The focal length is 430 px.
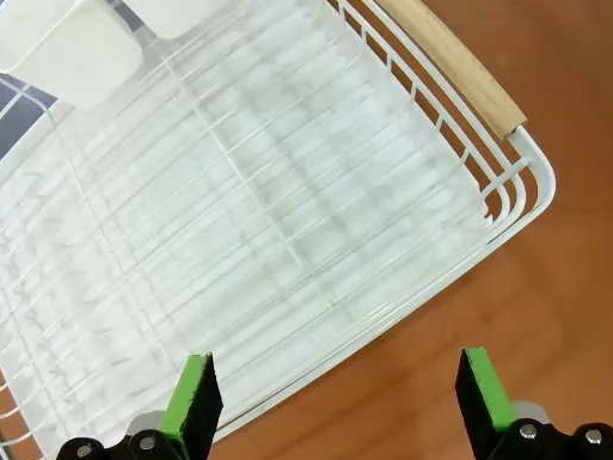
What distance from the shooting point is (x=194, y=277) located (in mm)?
310

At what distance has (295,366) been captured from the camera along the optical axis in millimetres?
288

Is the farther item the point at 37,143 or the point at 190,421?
the point at 37,143

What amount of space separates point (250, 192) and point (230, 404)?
15.4 centimetres

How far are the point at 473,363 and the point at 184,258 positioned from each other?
0.24m

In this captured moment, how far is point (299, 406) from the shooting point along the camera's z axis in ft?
0.93

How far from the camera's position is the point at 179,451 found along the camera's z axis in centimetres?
9.7

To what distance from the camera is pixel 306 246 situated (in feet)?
0.98

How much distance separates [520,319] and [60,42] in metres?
0.34

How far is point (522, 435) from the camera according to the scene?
86mm

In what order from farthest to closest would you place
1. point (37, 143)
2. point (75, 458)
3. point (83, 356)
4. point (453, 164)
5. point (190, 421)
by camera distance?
point (37, 143)
point (83, 356)
point (453, 164)
point (190, 421)
point (75, 458)

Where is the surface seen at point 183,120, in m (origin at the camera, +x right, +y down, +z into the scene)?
(-0.099, -0.088, 0.330)

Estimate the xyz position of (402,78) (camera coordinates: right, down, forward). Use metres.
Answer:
(0.069, -0.112, 0.301)

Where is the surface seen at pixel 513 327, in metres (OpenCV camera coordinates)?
(0.139, 0.066, 0.264)

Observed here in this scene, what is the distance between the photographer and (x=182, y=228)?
31.7 centimetres

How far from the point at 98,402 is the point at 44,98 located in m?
0.29

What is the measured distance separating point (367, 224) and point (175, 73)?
0.20m

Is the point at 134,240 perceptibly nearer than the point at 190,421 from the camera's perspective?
No

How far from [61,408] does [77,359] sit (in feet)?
0.18

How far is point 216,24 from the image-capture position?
1.109 feet

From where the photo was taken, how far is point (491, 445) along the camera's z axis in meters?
0.10

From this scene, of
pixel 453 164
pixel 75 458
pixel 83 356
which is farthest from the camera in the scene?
pixel 83 356

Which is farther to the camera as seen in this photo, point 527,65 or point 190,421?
point 527,65
